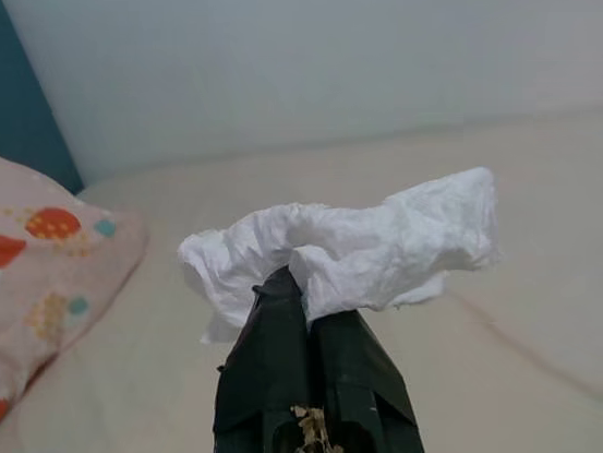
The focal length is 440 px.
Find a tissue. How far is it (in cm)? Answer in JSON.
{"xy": [364, 247], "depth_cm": 8.6}
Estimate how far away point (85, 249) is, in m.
0.57
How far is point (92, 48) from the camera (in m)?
0.89
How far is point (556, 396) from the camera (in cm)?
32.7
